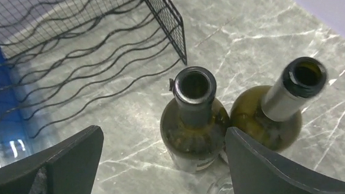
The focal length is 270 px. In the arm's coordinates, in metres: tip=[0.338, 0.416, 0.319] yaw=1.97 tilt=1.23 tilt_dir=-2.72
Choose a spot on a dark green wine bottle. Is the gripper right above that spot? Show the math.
Dark green wine bottle: at (194, 117)
Where the gripper would land: (183, 176)
Offset right in the image ≈ 0.019 m
Offset up in the image ≈ 0.024 m
Image right, in the arm's axes = (cos(yaw), sin(yaw)) = (cos(1.97), sin(1.97)) = (-0.389, 0.921)
Image up, in the arm's axes = (-sin(yaw), cos(yaw)) = (-0.921, -0.389)
Move = offset right × image right + offset up × image up = 0.019 × (-0.389, 0.921) + 0.024 × (-0.921, -0.389) = (-0.029, 0.008) m
Target = tip + move = (0.338, 0.416) + (-0.029, 0.008) = (0.309, 0.424) m
Distance to move = √((-0.029)² + 0.008²) = 0.030 m
Lined up (within 0.02 m)? 0.030 ≥ 0.02, so no
